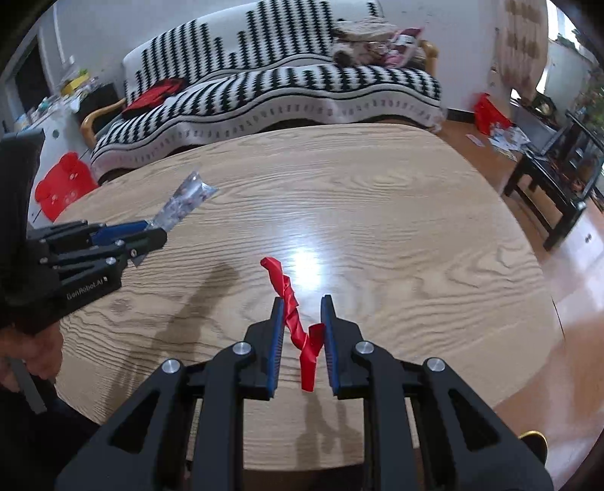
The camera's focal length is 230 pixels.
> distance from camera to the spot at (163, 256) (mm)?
268 mm
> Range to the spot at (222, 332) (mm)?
202 mm
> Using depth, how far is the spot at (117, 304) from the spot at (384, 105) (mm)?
946 mm
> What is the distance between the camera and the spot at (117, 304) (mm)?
228 mm
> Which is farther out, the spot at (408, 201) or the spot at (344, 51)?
The spot at (344, 51)
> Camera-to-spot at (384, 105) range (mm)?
713 mm
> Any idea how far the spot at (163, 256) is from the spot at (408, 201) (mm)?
331 mm
